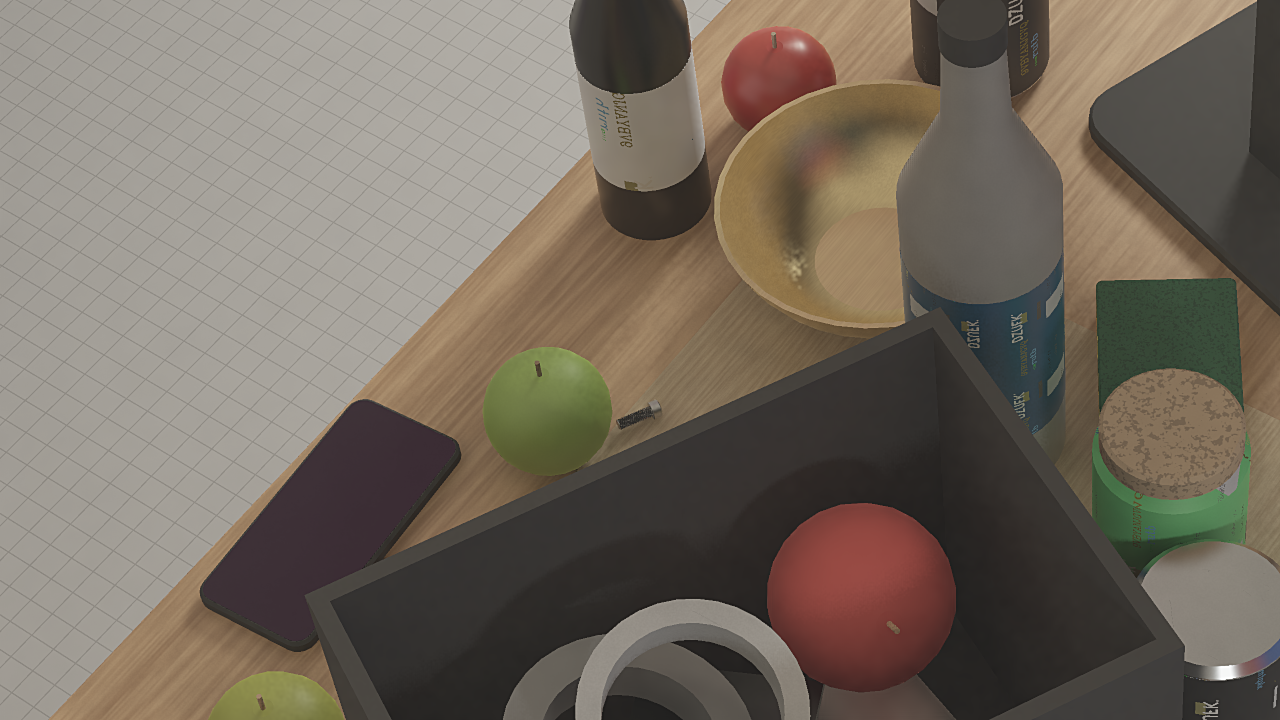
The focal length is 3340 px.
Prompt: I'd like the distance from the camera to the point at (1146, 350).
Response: about 5 ft

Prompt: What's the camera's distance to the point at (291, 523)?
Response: about 5 ft

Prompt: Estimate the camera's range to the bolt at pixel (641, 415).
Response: about 6 ft

